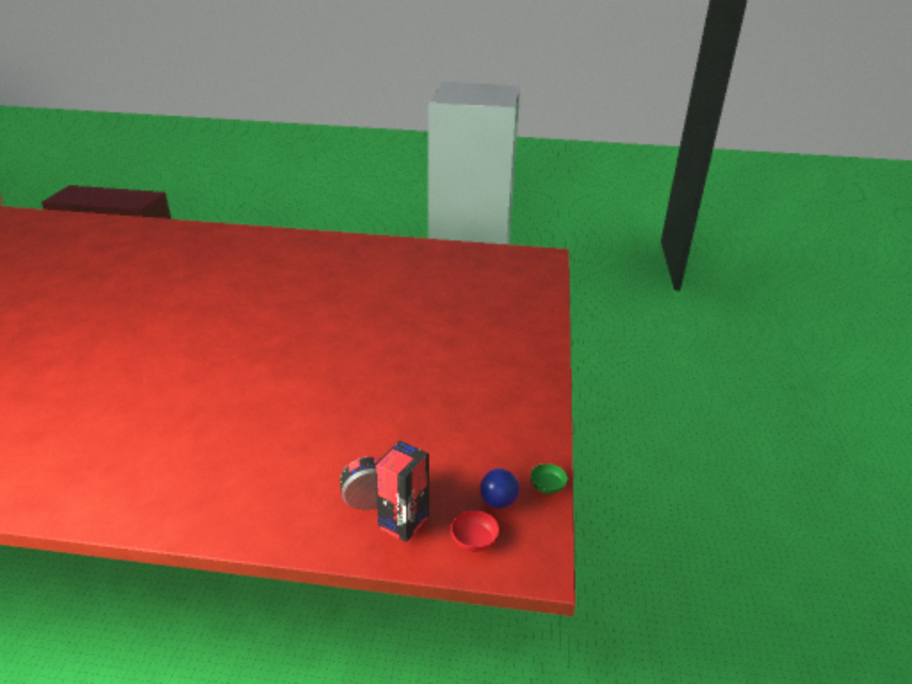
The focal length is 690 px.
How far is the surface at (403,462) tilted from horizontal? About 1°.
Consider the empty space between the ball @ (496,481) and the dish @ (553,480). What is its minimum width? About 1.3 inches.
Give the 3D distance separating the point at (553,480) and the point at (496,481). About 4.9 inches.
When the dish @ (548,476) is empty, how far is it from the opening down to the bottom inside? About 0.6 inches.
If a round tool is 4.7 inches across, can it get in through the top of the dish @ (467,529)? No.
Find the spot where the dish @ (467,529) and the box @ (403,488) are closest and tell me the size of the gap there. About 1.8 inches.
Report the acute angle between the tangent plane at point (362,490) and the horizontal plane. About 90°.
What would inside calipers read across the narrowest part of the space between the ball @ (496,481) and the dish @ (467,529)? About 0.7 inches.
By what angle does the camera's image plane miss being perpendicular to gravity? About 56°.
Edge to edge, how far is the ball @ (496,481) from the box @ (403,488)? About 3.2 inches.
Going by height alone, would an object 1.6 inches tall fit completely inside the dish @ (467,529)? No.
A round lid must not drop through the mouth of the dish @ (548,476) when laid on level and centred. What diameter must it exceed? About 2.2 inches.
